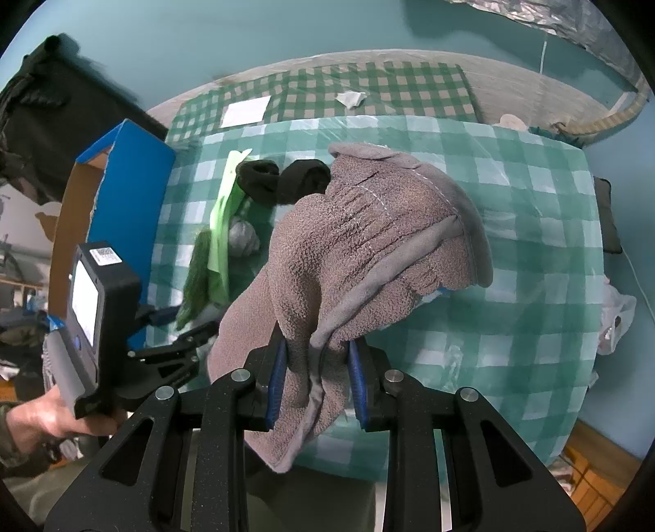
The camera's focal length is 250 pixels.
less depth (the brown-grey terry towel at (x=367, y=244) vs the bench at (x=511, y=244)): brown-grey terry towel
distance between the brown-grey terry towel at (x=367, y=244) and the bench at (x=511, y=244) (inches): 7.5
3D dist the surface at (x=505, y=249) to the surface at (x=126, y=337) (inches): 12.2
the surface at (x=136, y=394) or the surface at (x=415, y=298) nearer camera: surface at (x=415, y=298)
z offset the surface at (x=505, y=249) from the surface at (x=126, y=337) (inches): 2.5
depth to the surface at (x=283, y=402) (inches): 4.3
